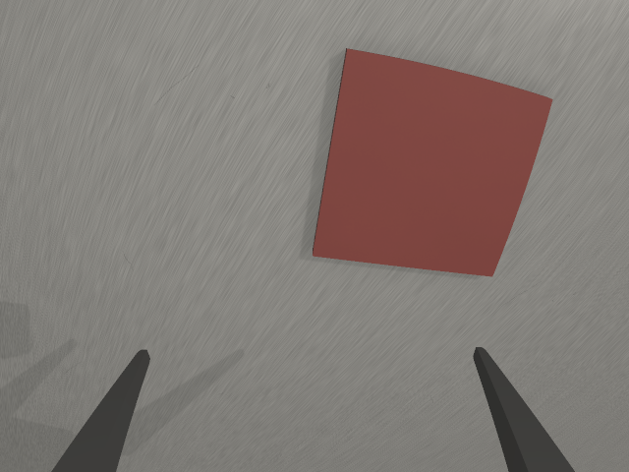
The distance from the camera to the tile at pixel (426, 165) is 15.9 cm.
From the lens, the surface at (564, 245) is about 18.4 cm away.
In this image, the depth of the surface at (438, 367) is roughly 22.2 cm.
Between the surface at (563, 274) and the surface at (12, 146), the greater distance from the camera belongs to the surface at (563, 274).
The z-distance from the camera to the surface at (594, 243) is 18.3 cm.
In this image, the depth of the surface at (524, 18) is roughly 13.4 cm.
